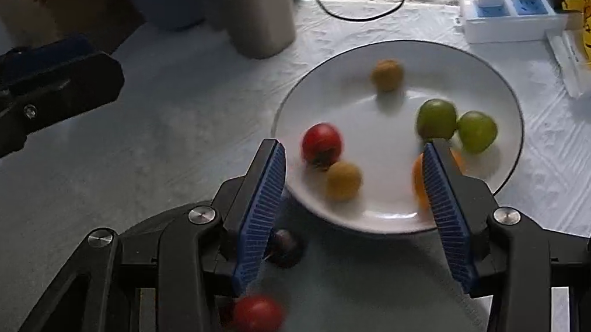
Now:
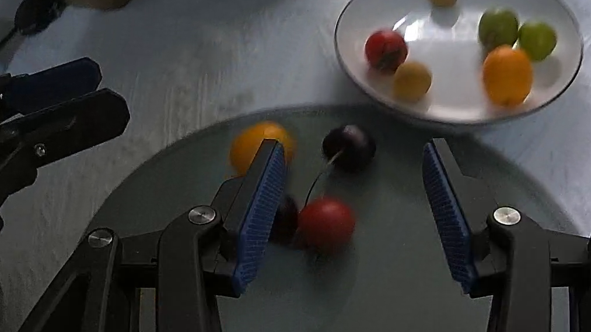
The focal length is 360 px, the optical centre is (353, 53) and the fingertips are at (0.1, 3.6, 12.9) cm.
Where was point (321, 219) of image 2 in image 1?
[250, 316]
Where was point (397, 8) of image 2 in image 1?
[340, 93]
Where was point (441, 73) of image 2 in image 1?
[377, 169]
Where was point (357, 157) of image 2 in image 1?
[287, 259]
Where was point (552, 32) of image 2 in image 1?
[492, 123]
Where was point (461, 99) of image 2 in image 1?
[393, 202]
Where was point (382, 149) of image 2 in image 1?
[314, 248]
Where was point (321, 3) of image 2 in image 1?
[270, 82]
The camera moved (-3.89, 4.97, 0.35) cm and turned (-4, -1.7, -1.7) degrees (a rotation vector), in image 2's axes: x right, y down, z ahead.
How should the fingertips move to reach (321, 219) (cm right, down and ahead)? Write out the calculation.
In image 1: (250, 316)
Lens distortion: too large to triangulate
Depth ≈ 15.3 cm
Right of the camera ≈ -1.5 cm
Down from the camera ≈ 7.7 cm
From the fingertips = (right, down, depth) - fingertips = (-1.5, 7.7, 15.3) - (0.1, 3.6, 12.9) = (-1.6, 4.1, 2.4) cm
If I closed now, would that point be between the fingertips? no
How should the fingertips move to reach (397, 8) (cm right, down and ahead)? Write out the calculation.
In image 1: (340, 93)
Lens distortion: small
Without the rotation = (340, 93) rotated by (4, 1.7, 1.7) degrees = (350, 67)
Parallax in y = 67 - 8 = 59 px
Pixels from centre = 67 - 53 = 14 px
Depth = (focal length × move down - pixels from centre × move ahead) / parallax = (360 × 4.97 - 14 × 0.35) / 59 = (1789.2 - 4.9) / 59 = 1784.3 / 59 = 30.2 cm
Right of the camera = (x - centre x) × depth / focal length = (397 - 353) × 30.2 / 360 = 3.7 cm
Down from the camera = (y - centre y) × depth / focal length = (8 - 53) × 30.2 / 360 = -3.8 cm
From the fingertips = (right, down, depth) - fingertips = (3.7, -3.8, 30.2) - (0.1, 3.6, 12.9) = (3.6, -7.4, 17.3) cm
If I closed now, would that point be between the fingertips? no
